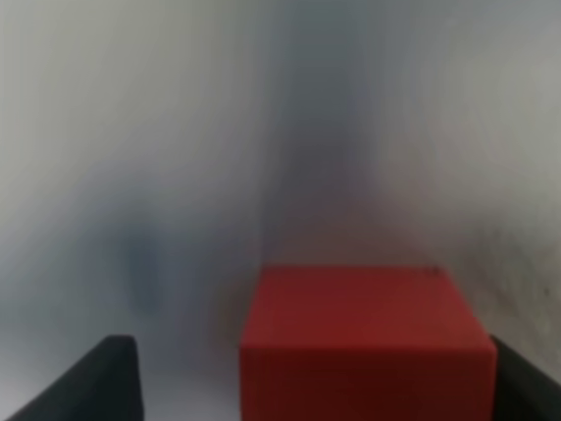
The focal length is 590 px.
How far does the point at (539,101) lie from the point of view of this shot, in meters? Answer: 0.135 m
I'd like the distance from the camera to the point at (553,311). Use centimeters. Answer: 14.6 cm
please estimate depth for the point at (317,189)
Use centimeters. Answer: 14.3 cm
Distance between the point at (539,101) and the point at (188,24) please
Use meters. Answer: 0.082 m
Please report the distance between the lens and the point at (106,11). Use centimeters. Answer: 13.8 cm
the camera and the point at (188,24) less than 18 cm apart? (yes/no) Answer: yes
